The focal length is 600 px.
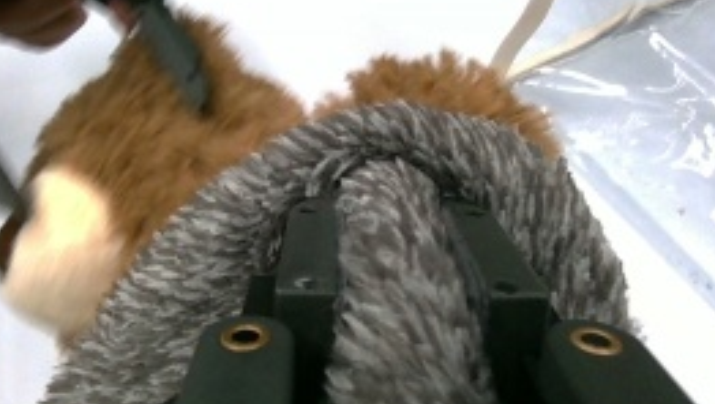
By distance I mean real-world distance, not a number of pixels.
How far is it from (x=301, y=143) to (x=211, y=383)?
0.06 meters

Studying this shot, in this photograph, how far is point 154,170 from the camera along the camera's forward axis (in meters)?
0.18

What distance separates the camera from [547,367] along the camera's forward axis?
6.7 cm

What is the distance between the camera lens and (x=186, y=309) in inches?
3.66

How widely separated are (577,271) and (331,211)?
41 millimetres

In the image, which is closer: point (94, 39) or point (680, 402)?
point (680, 402)

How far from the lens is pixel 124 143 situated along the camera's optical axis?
19.1 centimetres

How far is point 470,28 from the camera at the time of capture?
385 millimetres

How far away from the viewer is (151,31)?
191mm

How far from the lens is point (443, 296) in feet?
0.26

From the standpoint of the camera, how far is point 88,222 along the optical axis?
18.0 centimetres

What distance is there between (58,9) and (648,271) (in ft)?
0.89

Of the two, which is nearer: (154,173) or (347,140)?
(347,140)

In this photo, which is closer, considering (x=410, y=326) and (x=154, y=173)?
(x=410, y=326)

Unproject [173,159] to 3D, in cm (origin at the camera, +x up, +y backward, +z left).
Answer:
(1.3, -18.6, 5.9)

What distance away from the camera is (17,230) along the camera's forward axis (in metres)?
0.18

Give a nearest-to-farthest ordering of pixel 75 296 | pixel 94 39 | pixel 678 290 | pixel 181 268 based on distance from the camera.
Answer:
pixel 181 268 < pixel 75 296 < pixel 678 290 < pixel 94 39

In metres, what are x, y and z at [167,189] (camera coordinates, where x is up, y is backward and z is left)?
(0.004, -0.182, 0.059)

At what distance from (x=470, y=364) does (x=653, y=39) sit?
347 millimetres

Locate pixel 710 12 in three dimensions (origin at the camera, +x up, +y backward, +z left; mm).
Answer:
(115, -367, -213)

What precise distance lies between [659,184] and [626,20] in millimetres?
130

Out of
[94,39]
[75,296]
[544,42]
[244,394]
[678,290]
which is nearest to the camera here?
[244,394]

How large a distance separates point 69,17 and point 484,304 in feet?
0.78
